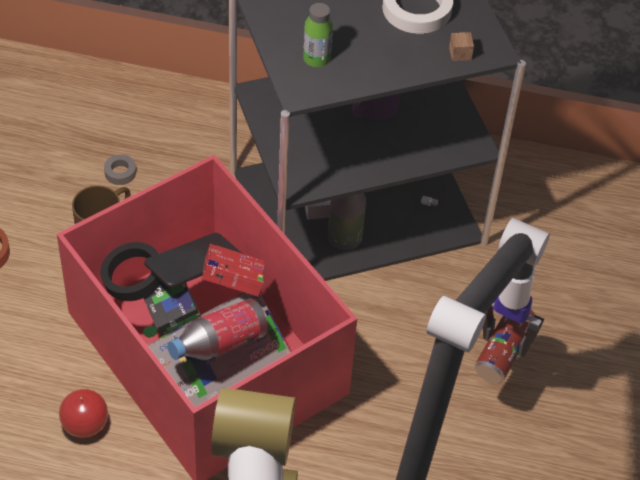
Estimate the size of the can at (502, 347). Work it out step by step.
Actual size: about 10.7 cm
Edge pixels: (485, 380), (517, 322)
Apparent size = sqrt((517 - 485)^2 + (380 - 322)^2) = 66 px
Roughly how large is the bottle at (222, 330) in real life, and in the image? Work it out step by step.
Actual size: about 16.4 cm
Edge pixels: (169, 352), (264, 314)
Apparent size = sqrt((264 - 169)^2 + (352 - 314)^2) = 102 px
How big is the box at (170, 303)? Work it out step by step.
Actual size: about 7.6 cm
Edge pixels: (160, 284), (181, 325)
Apparent size = sqrt((181 - 160)^2 + (325 - 284)^2) = 46 px
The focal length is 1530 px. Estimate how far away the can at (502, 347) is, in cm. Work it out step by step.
Distance = focal length * actual size / apparent size = 1530 * 10.7 / 66 = 248.0 cm
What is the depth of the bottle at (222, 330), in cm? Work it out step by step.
Distance = focal length * actual size / apparent size = 1530 * 16.4 / 102 = 246.0 cm
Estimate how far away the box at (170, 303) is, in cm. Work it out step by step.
Distance = focal length * actual size / apparent size = 1530 * 7.6 / 46 = 252.8 cm
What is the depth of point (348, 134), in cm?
257.1
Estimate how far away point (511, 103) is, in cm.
244.1
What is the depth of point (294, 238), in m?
2.717
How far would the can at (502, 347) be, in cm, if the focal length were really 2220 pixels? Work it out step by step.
Distance = focal length * actual size / apparent size = 2220 * 10.7 / 66 = 359.9 cm
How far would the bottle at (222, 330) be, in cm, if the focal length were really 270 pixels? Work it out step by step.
Distance = focal length * actual size / apparent size = 270 * 16.4 / 102 = 43.4 cm
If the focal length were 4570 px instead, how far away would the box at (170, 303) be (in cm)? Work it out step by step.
Distance = focal length * actual size / apparent size = 4570 * 7.6 / 46 = 755.0 cm
